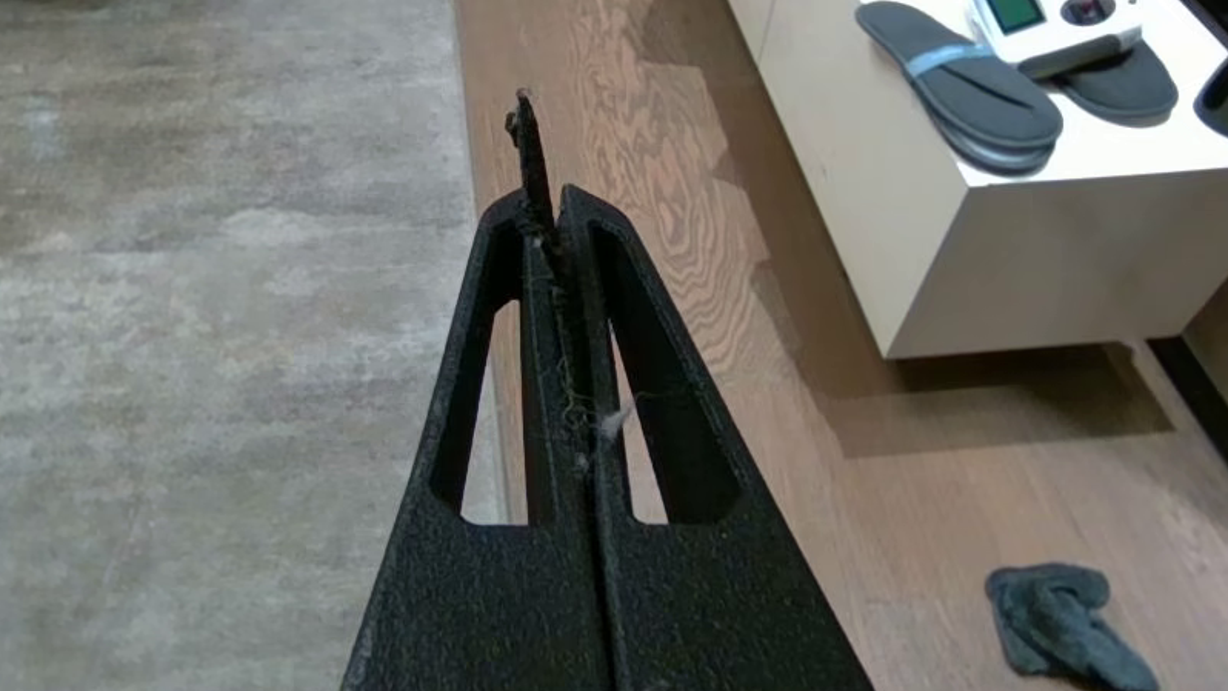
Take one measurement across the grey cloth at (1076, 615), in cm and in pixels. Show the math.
True span: about 12.0 cm
Endpoints: (1064, 676), (1086, 568)
Span in the image = sqrt((1086 - 1064)^2 + (676 - 568)^2) = 110 px
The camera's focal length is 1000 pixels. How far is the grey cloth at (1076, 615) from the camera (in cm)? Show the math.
Depth = focal length * true span / span in the image = 1000 * 12.0 / 110 = 109.1 cm
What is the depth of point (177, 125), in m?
1.638
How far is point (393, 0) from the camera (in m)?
1.860
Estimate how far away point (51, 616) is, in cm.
110.5
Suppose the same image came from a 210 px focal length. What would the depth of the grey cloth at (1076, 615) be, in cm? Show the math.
Depth = focal length * true span / span in the image = 210 * 12.0 / 110 = 22.9 cm
